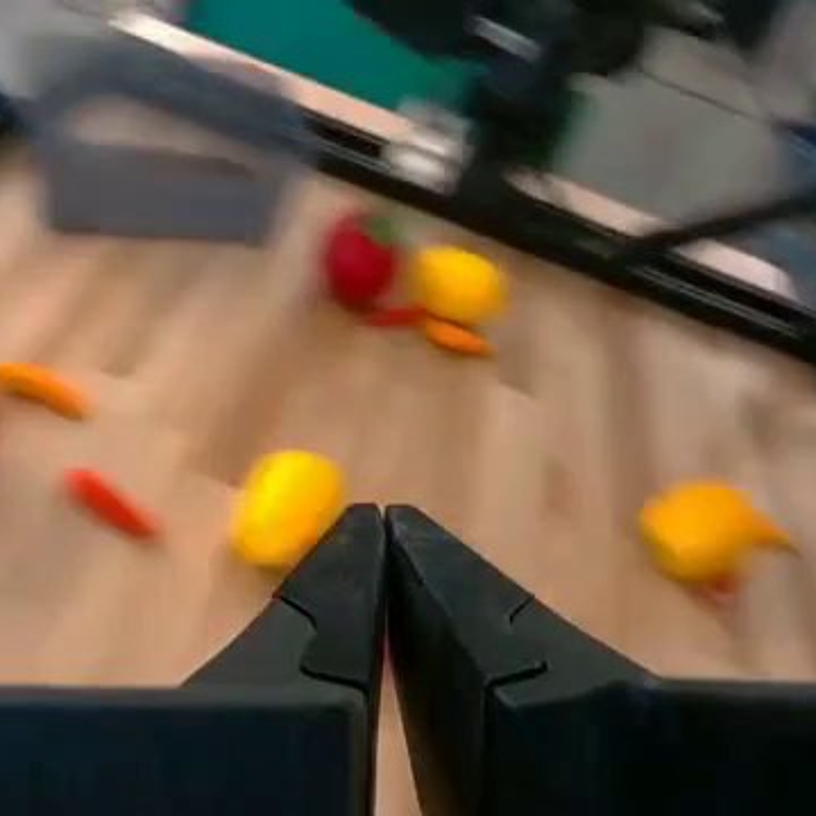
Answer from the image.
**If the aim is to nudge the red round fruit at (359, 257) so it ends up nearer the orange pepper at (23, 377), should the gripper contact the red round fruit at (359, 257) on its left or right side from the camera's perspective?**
Right.

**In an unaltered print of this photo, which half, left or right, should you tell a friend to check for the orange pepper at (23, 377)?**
Left.

